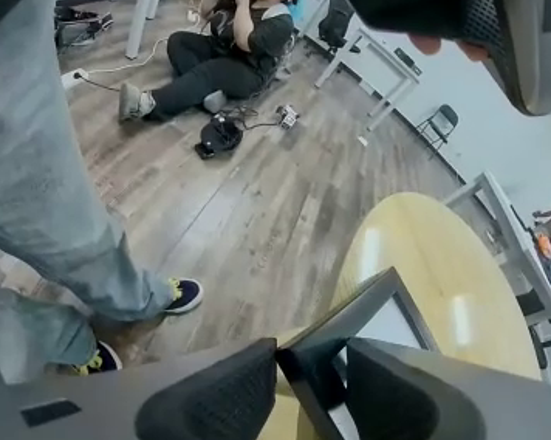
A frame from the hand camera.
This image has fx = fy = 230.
(1) need distance point (492, 147) to point (203, 278)
A: 168.2 feet
B: 35.8 feet
C: 16.5 feet
D: 77.5 feet
Solution: C
(2) Which one is closer to the lens, point (412, 157) or point (236, 103), in this image?
A: point (412, 157)
B: point (236, 103)
Solution: B
(3) What's the distance from my viewpoint to point (372, 103)?
A: 23.6 feet
B: 10.5 feet
C: 15.7 feet
Solution: B
(4) What distance is point (492, 147) from the camera at?
A: 19.9 feet
B: 5.2 feet
C: 10.2 feet
D: 2.7 feet
Solution: C
